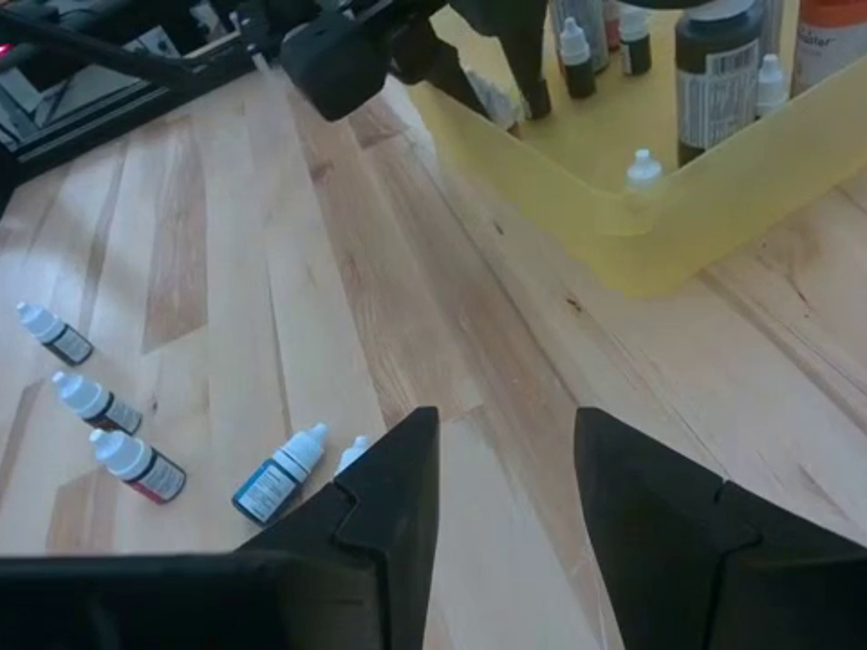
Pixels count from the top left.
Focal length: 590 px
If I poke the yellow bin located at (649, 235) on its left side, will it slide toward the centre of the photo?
No
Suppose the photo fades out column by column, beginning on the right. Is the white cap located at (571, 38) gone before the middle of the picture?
Yes
